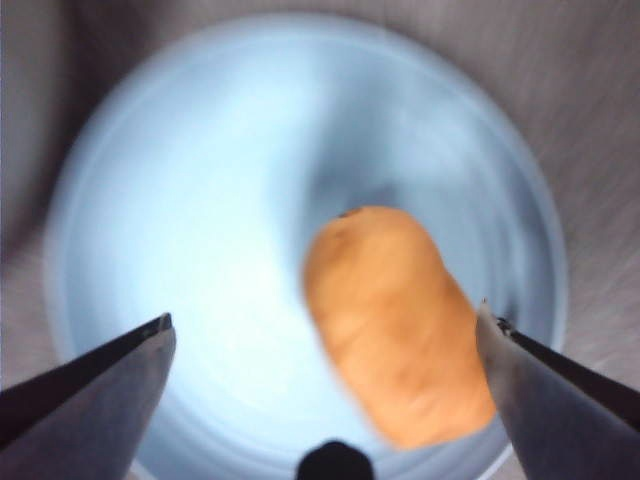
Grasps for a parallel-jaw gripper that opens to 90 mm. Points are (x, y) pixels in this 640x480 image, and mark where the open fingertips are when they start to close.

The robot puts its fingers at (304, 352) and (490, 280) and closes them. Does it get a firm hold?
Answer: Yes

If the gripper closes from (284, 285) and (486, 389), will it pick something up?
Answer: Yes

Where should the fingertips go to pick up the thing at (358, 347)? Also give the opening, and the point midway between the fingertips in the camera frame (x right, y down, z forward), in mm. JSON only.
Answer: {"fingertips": [[309, 354], [482, 268]], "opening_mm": 76, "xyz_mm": [26, 29, 178]}

